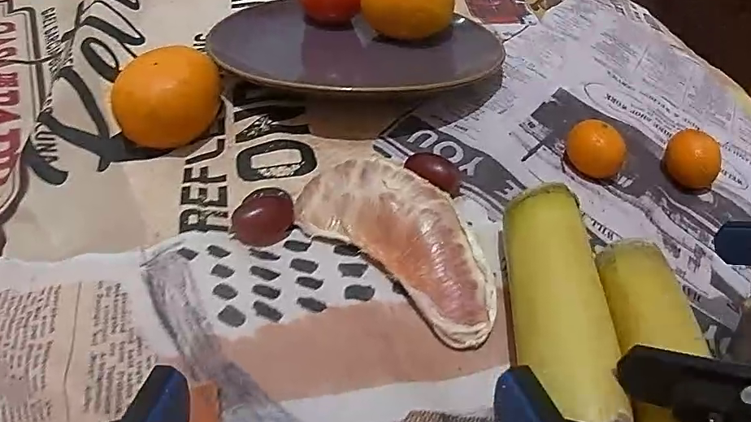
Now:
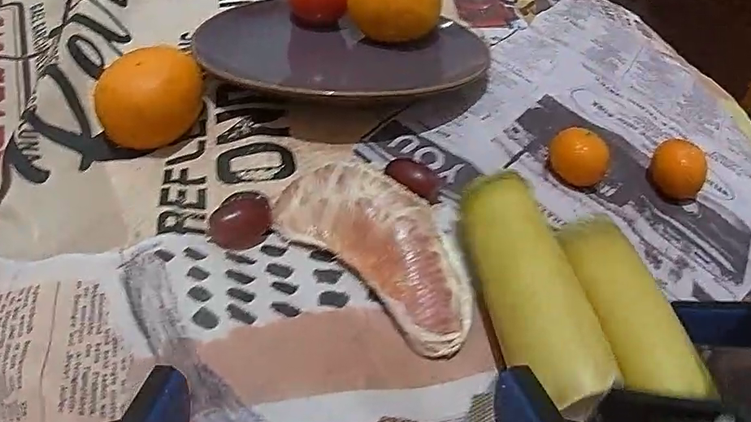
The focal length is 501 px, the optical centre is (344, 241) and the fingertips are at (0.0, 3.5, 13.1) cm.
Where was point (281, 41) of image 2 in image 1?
[295, 40]
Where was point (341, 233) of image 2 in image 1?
[365, 228]
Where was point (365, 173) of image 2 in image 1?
[386, 168]
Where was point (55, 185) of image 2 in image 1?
[74, 186]
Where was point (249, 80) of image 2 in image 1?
[267, 78]
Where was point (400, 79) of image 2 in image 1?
[415, 75]
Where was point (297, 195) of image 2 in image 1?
[318, 191]
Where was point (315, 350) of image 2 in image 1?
[342, 344]
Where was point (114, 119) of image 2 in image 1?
[130, 120]
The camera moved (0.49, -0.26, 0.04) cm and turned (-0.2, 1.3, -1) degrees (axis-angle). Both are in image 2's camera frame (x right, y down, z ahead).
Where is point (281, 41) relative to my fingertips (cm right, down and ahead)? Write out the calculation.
Match in image 1: (295, 40)
Lens distortion: small
With the camera's turn undone = (295, 40) rotated by (0.2, -1.3, 1) degrees = (287, 37)
Disparity in x = 287 - 281 = 6 px, too small to triangulate
Estimated depth: about 33.1 cm
Right of the camera: about -4.4 cm
Down from the camera: about -14.1 cm
Offset = (right, down, depth) - fingertips = (-4.4, -14.1, 33.1) - (0.0, 3.5, 13.1) = (-4.4, -17.6, 20.0) cm
Would the fingertips close on that exact spot? no
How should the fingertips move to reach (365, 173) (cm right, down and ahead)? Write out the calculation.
Match in image 1: (386, 168)
Lens distortion: small
With the camera's turn undone = (386, 168) rotated by (0.2, -1.3, 1) degrees = (376, 167)
Disparity in x = 376 - 365 = 11 px
Pixels from centre = 376 - 344 = 32 px
Depth = (focal length * move right - pixels from centre * move ahead) / disparity = (501 * 0.49 - 32 * 0.04) / 11 = (245.49 - 1.28) / 11 = 244.21 / 11 = 22.2 cm
Right of the camera = (x - centre x) * depth / focal length = (365 - 344) * 22.2 / 501 = 0.9 cm
Down from the camera = (y - centre y) * depth / focal length = (173 - 241) * 22.2 / 501 = -3.0 cm
Offset = (right, down, depth) - fingertips = (0.9, -3.0, 22.2) - (0.0, 3.5, 13.1) = (0.9, -6.5, 9.1) cm
Would the fingertips close on that exact spot? no
